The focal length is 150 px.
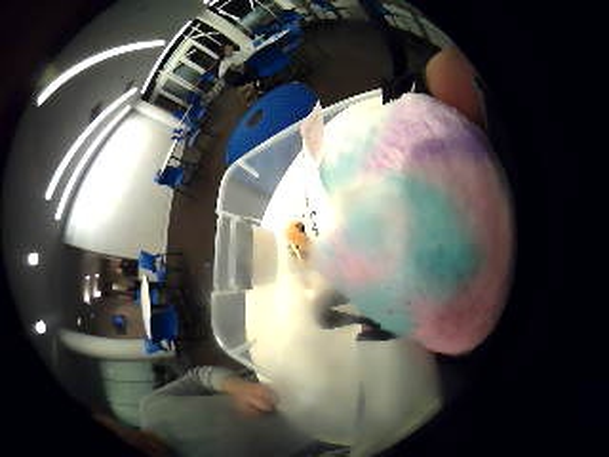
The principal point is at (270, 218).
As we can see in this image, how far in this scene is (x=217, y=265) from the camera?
0.204m

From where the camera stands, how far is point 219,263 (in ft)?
0.678
